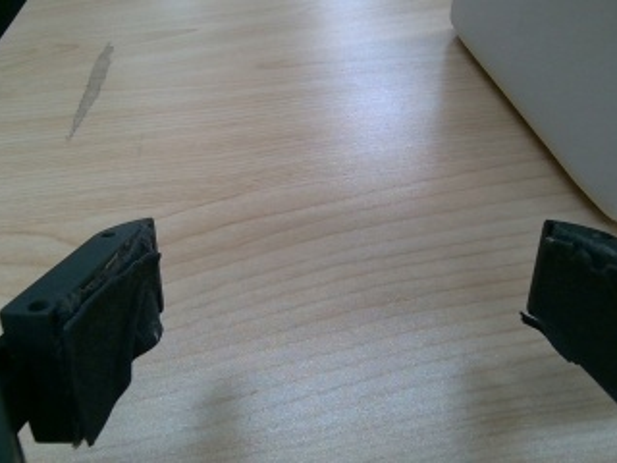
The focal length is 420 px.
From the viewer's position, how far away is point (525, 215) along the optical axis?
149 millimetres

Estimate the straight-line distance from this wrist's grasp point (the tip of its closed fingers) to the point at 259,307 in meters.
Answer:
0.03

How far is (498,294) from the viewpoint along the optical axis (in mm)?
129

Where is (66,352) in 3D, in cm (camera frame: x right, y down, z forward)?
(-3.6, 1.8, 6.1)

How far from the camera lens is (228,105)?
7.93 inches

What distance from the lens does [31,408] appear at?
0.06 m

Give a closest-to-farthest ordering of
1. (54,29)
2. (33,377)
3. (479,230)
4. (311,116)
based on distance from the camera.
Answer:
(33,377), (479,230), (311,116), (54,29)

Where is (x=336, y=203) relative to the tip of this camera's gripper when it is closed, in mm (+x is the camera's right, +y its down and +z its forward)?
(2, -18, 44)

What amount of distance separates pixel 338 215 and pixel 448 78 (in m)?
0.10

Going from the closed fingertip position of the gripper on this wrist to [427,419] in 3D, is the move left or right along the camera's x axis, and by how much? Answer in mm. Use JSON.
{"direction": "right", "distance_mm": 22}

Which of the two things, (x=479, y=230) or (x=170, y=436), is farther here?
(x=479, y=230)

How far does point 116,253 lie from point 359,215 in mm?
94

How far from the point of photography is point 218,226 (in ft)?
0.50

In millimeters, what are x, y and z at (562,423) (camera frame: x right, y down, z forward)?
(64, 48, 105)

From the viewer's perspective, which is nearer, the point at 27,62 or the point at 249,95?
the point at 249,95

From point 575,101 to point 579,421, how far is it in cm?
10.3

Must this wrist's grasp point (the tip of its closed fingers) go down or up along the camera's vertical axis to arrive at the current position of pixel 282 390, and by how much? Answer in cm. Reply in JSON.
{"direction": "down", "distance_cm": 3.6}

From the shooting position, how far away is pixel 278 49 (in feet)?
0.76

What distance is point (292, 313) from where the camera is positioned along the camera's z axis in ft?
0.42

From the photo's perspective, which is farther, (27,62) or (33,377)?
(27,62)

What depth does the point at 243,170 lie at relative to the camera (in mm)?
171

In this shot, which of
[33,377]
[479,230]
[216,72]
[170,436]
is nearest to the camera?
[33,377]

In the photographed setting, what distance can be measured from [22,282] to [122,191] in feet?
0.16

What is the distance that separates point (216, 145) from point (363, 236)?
0.260 feet

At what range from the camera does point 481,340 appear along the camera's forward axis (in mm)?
120

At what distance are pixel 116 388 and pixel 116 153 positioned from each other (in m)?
0.13

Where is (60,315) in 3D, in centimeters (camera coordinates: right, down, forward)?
(-3.7, 1.2, 6.1)
